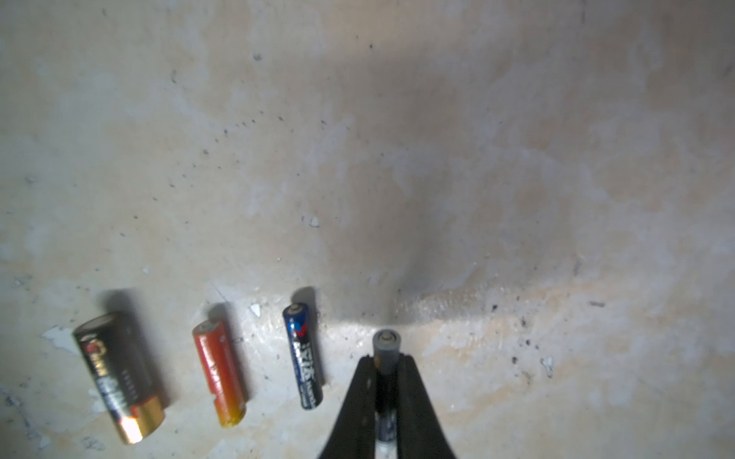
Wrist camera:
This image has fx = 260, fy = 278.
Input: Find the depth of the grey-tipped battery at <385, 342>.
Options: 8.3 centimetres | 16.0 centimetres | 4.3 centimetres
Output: 8.3 centimetres
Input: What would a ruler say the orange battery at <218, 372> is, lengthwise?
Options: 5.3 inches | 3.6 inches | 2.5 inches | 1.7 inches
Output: 1.7 inches
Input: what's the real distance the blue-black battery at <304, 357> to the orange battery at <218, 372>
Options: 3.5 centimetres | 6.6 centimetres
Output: 3.5 centimetres
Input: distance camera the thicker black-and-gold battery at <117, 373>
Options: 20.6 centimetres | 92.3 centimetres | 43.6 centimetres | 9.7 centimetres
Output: 9.7 centimetres
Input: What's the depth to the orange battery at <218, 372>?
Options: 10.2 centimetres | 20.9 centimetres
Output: 10.2 centimetres
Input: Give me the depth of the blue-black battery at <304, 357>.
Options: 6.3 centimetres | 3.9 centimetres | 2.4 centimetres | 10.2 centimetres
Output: 10.2 centimetres
